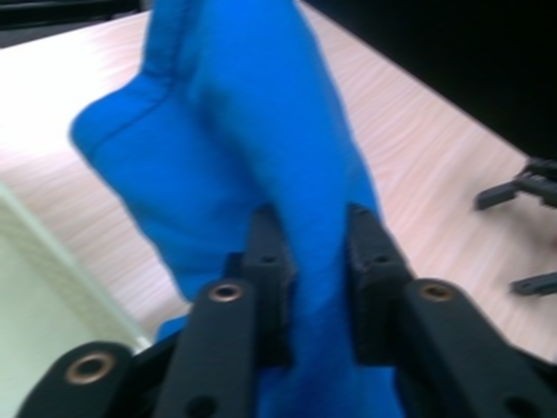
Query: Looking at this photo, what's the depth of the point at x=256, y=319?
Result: About 66 mm
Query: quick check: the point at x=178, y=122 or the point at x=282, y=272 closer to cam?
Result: The point at x=282, y=272
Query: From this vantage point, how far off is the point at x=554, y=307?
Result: About 360 mm
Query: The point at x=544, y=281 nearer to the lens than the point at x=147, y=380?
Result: No
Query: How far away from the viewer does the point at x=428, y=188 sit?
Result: About 412 mm
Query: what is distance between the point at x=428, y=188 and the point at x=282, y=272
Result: About 373 mm
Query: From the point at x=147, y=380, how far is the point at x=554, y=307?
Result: About 416 mm
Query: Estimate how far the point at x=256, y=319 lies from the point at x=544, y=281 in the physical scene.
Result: About 358 mm
